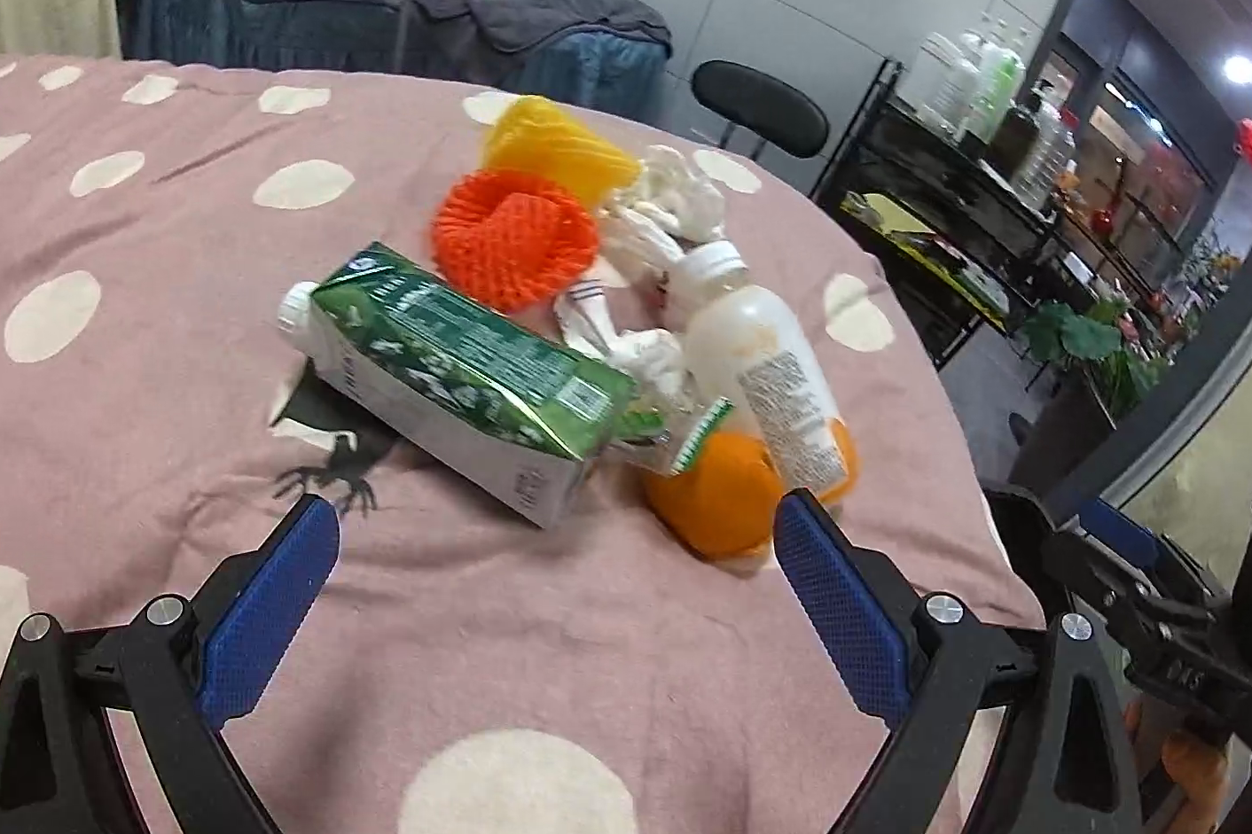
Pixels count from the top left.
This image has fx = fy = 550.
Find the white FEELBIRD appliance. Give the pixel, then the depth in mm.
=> I can't see the white FEELBIRD appliance here.
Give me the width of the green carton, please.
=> 55 millimeters
